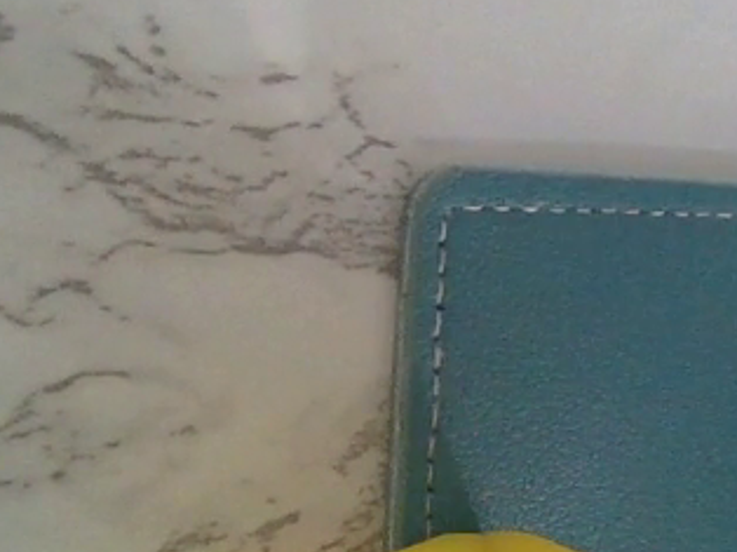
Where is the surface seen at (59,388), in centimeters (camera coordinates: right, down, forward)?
(-2.4, 0.9, 7.5)

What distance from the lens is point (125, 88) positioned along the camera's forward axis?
2.91 inches

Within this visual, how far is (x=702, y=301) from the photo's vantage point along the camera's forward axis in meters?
0.10

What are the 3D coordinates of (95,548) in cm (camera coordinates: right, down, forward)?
(-2.2, 2.3, 7.8)

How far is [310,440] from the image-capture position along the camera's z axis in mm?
85

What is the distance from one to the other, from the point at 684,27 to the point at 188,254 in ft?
0.19

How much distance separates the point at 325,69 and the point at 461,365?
0.03m

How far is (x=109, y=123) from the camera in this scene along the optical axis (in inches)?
2.90

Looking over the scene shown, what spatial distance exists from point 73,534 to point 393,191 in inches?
1.56

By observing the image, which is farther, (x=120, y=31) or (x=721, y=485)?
(x=721, y=485)

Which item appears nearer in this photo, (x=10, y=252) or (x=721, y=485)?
(x=10, y=252)

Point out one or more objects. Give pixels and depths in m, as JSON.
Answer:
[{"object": "open teal stitched folding wallet", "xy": [639, 372], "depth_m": 0.096}]

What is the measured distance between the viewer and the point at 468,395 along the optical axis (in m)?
0.09

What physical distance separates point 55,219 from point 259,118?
0.02m

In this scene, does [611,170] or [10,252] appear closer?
[10,252]

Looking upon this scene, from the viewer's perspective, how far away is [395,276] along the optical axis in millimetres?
86

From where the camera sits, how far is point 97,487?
0.255 ft

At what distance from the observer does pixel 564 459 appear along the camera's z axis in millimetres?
94
